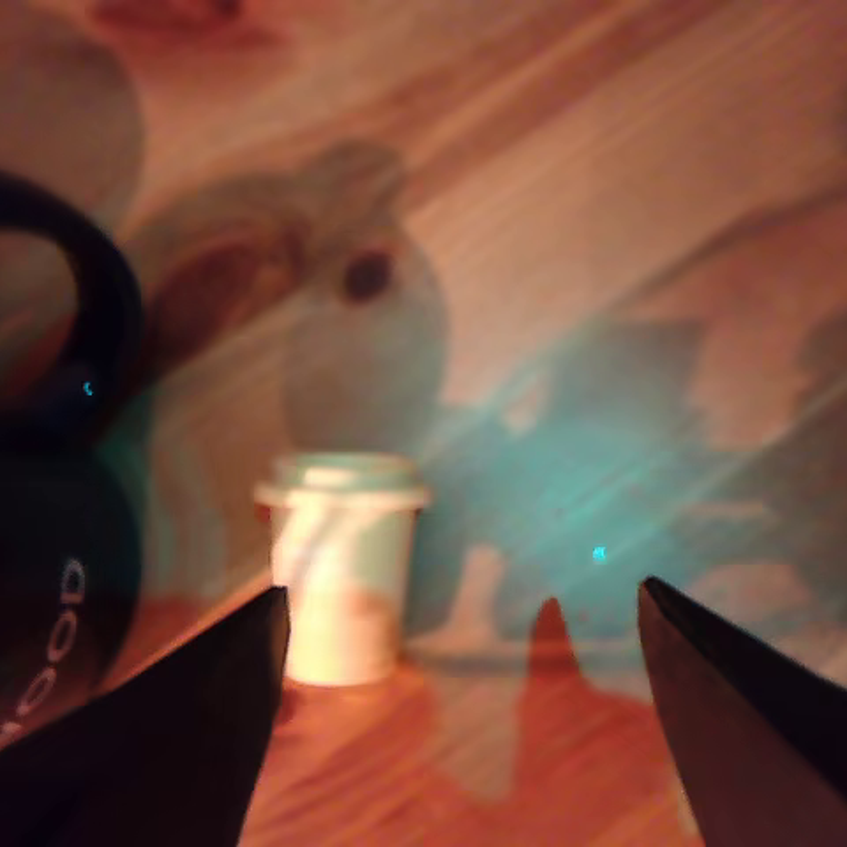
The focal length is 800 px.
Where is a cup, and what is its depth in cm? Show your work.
Position in the image: (343, 507)
Endpoints: (342, 452), (342, 685)
Size in pixels = 685 - 452 = 233 px
Actual size ≈ 4.6 cm
Depth = focal length * actual size / size in pixels = 800 * 4.6 / 233 = 15.8 cm
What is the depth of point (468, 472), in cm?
18.6
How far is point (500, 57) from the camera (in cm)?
20.3
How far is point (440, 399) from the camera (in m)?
0.19
